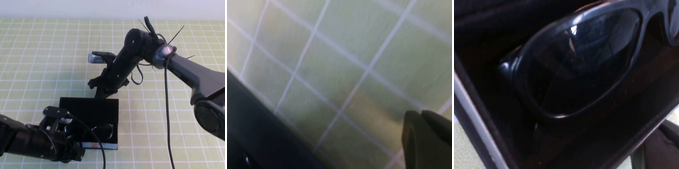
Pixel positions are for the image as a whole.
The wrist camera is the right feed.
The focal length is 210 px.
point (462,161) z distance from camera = 9 cm
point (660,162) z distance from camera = 7 cm
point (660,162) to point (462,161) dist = 8 cm
